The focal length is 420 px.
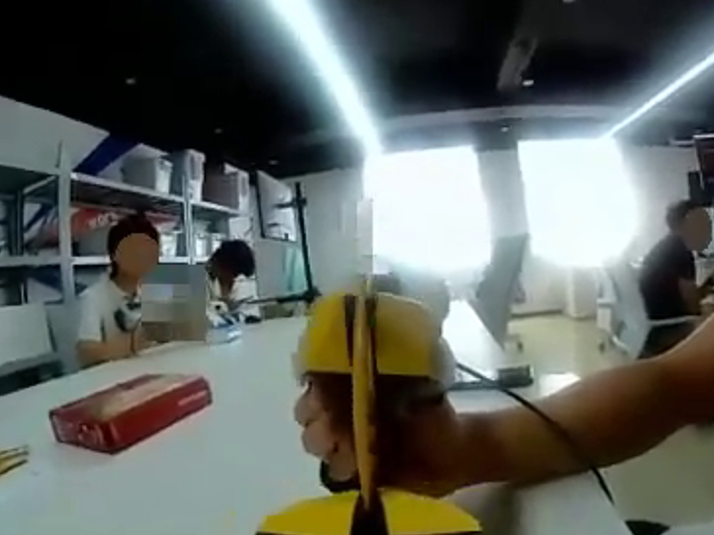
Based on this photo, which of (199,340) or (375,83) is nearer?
(199,340)

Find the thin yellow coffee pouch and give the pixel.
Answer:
[363,394]

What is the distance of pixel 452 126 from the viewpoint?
4871mm

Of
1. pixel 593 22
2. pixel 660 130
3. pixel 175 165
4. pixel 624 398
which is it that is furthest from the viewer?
pixel 660 130

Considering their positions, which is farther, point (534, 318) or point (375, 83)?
point (534, 318)

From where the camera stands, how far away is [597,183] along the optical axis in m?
4.479

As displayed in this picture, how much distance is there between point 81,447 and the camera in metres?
0.449

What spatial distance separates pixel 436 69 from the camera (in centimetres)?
386.4

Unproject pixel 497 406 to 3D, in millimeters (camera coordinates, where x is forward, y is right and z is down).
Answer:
(494, 181, 180)

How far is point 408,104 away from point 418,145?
2.303ft

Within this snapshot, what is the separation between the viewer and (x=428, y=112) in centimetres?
445.4

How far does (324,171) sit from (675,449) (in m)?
4.802

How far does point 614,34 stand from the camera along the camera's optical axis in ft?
8.986

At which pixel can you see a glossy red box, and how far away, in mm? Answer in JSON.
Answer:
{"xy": [128, 408], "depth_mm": 486}

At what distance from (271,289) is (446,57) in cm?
290.8

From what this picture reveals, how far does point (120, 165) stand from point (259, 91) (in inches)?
59.57

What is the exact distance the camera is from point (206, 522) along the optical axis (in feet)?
0.942

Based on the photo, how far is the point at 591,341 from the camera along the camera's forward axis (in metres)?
3.458

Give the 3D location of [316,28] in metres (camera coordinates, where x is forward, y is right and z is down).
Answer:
(2.586, -0.307, -1.704)
